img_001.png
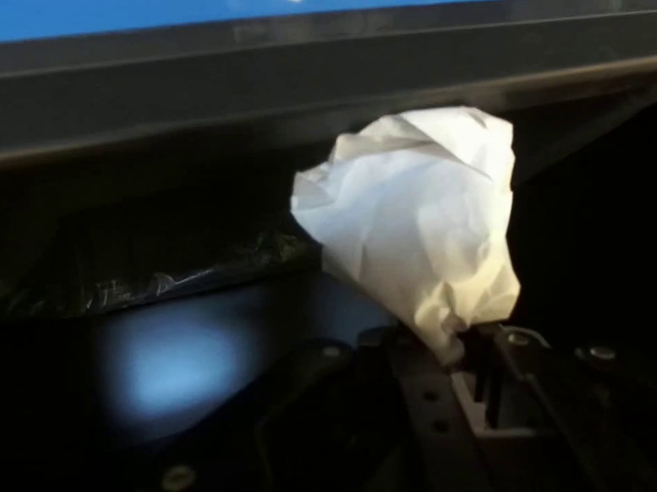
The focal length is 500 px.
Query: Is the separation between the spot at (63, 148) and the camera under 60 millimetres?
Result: no
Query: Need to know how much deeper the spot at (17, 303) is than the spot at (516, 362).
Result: 238 millimetres
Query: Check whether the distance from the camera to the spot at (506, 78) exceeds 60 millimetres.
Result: yes
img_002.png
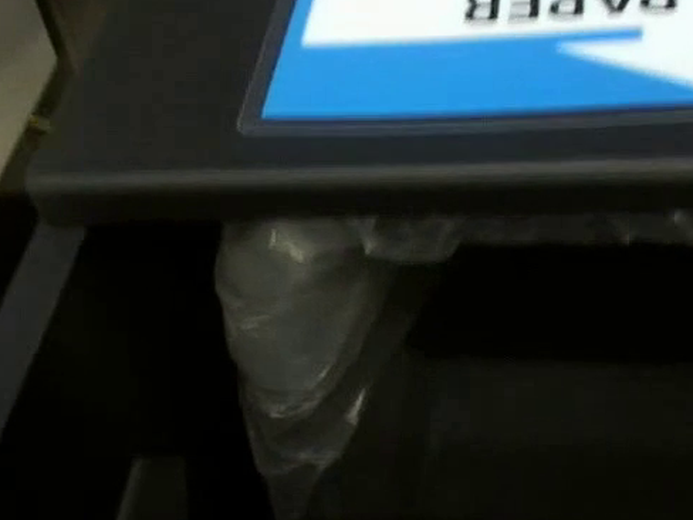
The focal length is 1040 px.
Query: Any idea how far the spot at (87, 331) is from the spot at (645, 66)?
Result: 194 millimetres
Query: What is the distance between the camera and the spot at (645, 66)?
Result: 328 millimetres
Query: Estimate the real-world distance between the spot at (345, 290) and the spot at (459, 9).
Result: 124 millimetres
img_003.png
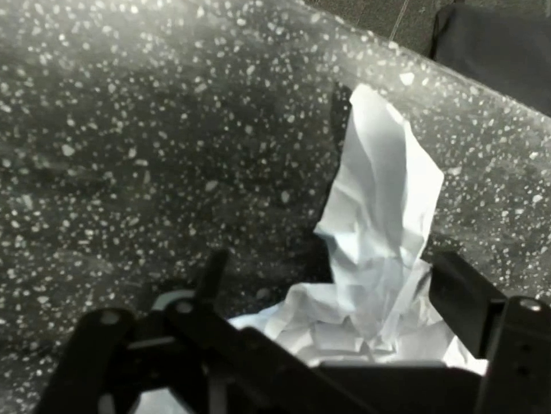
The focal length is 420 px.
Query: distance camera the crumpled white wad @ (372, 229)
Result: 156 millimetres
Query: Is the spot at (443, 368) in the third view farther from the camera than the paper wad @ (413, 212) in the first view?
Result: no
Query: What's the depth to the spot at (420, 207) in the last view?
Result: 152 millimetres
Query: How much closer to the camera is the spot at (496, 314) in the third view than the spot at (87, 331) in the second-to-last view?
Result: 220 millimetres
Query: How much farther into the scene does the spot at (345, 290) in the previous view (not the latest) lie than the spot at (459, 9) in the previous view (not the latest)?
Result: 67 millimetres
